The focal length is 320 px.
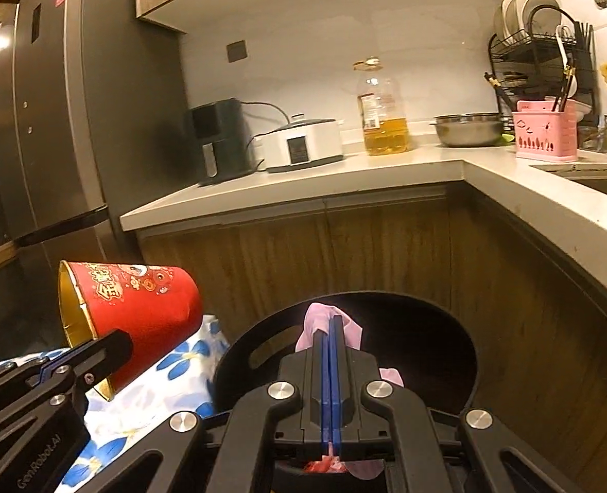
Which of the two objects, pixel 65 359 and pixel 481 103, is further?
pixel 481 103

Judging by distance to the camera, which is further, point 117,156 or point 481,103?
point 481,103

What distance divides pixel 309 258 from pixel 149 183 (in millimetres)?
660

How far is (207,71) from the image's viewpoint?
122.0cm

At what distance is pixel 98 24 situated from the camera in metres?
0.69

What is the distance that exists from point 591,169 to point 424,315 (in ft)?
1.80

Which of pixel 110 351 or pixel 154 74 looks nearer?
pixel 110 351

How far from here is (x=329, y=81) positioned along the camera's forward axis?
1.14m

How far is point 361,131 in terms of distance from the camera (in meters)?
1.19

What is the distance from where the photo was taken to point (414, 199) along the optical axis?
71.0 cm

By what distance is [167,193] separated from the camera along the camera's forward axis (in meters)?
1.13

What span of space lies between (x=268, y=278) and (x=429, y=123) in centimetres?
85.0

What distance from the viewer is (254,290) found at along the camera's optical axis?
2.912 ft

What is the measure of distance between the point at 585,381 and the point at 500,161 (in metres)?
0.47

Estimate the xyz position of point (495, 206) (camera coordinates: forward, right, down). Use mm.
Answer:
(531, 369, -79)

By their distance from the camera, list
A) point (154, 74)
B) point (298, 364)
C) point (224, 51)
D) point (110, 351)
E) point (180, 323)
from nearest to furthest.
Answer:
1. point (298, 364)
2. point (110, 351)
3. point (180, 323)
4. point (154, 74)
5. point (224, 51)

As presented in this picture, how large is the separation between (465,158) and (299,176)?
402 mm

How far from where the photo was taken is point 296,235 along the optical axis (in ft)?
2.63

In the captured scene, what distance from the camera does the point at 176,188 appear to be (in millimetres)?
1186

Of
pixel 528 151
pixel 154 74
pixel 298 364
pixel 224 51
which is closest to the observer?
pixel 298 364

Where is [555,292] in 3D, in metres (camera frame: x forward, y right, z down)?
(0.307, 0.317, 0.057)

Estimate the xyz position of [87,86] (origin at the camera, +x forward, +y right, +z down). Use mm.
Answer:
(711, -668, -484)

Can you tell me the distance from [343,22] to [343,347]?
1335mm
